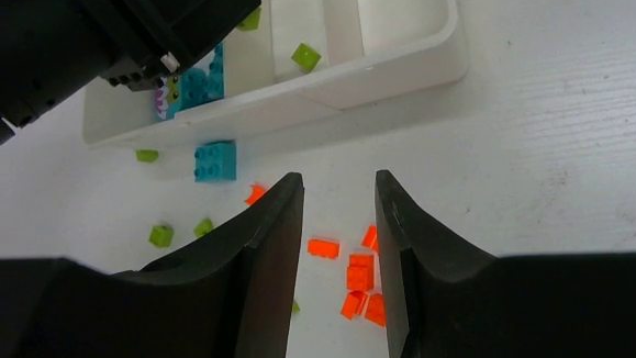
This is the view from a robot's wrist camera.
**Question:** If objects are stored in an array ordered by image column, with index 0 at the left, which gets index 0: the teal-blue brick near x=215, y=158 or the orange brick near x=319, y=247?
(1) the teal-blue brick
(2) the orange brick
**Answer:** (1) the teal-blue brick

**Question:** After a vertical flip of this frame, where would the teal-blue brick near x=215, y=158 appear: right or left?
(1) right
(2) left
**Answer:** (2) left

